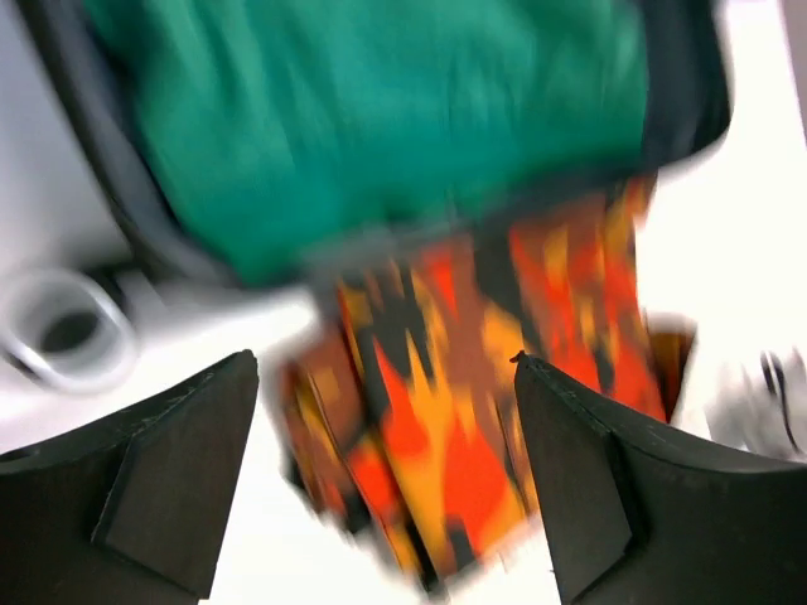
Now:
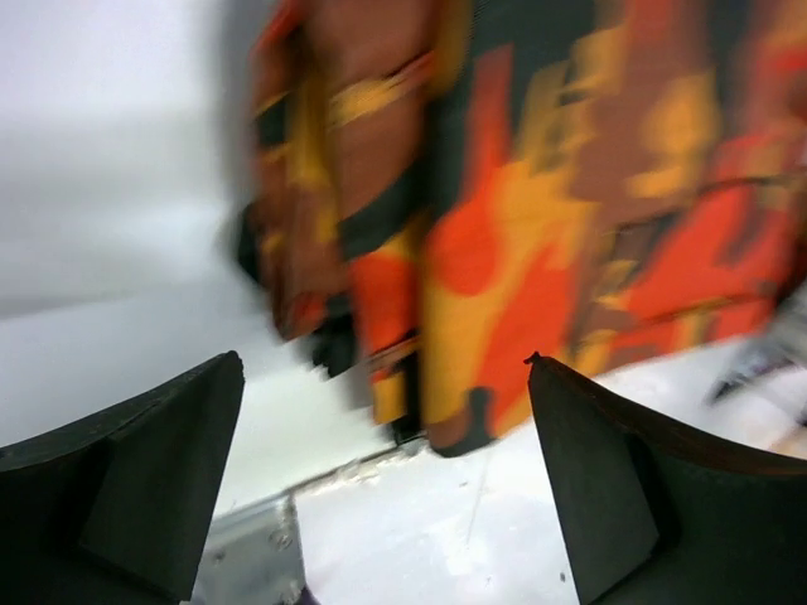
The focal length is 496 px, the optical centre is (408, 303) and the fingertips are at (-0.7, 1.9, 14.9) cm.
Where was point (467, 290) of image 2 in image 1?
[414, 456]
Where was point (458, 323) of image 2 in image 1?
[418, 478]
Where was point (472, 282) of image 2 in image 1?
[416, 451]
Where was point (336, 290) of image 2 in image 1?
[349, 487]
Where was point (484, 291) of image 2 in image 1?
[427, 457]
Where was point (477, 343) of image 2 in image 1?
[436, 489]
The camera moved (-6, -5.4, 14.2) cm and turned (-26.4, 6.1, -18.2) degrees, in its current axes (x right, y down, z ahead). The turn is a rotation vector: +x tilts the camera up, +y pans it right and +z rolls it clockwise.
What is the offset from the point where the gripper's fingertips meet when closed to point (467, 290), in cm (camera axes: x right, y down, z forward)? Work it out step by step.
In image 1: (414, 456)
Lens distortion: small
With the camera's turn undone = (414, 456) rotated by (26.4, -6.1, 18.2) degrees = (351, 212)
Shift in x = 351 - 467 = -116 px
Pixels from centre = 351 - 408 = -57 px
Depth = (focal length * move right - pixels from centre * move ahead) / shift = (496 * (-6) - (-57) * 14.2) / (-116) = (-2976 - (-809.4)) / (-116) = -2166.6 / (-116) = 18.7 cm
Right of the camera = (x - centre x) * depth / focal length = (467 - 408) * 18.7 / 496 = 2.2 cm
Down from the camera = (y - centre y) * depth / focal length = (290 - 303) * 18.7 / 496 = -0.5 cm
From the fingertips = (right, down, depth) - fingertips = (2.2, -0.5, 18.7) - (-0.7, 1.9, 14.9) = (2.9, -2.4, 3.8) cm
Between the fingers? no
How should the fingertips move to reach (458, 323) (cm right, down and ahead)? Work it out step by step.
In image 1: (418, 478)
Lens distortion: small
With the camera's turn undone = (418, 478) rotated by (26.4, -6.1, 18.2) degrees = (349, 233)
Shift in x = 349 - 458 = -109 px
Pixels from centre = 349 - 408 = -59 px
Depth = (focal length * move right - pixels from centre * move ahead) / shift = (496 * (-6) - (-59) * 14.2) / (-109) = (-2976 - (-837.8)) / (-109) = -2138.2 / (-109) = 19.6 cm
Right of the camera = (x - centre x) * depth / focal length = (458 - 408) * 19.6 / 496 = 2.0 cm
Down from the camera = (y - centre y) * depth / focal length = (323 - 303) * 19.6 / 496 = 0.8 cm
From the fingertips = (right, down, depth) - fingertips = (2.0, 0.8, 19.6) - (-0.7, 1.9, 14.9) = (2.7, -1.1, 4.7) cm
Between the fingers? no
